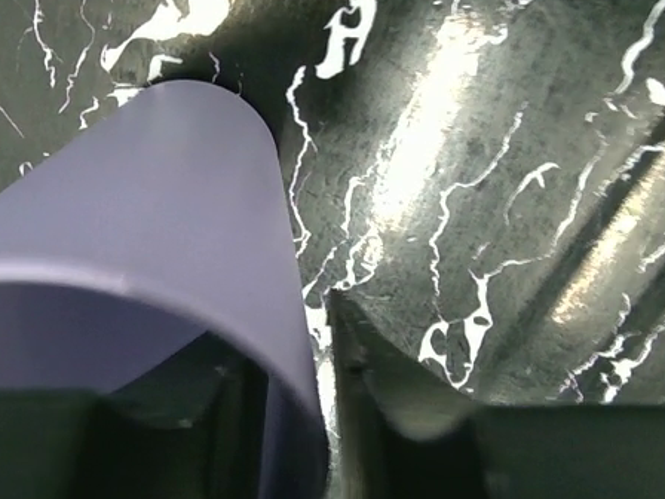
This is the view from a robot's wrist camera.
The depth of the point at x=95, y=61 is 7.5 inches.
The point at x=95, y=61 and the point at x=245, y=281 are 5.3 inches apart.
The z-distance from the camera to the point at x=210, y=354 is 3.7 inches.
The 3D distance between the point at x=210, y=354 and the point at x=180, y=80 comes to 5.0 inches.
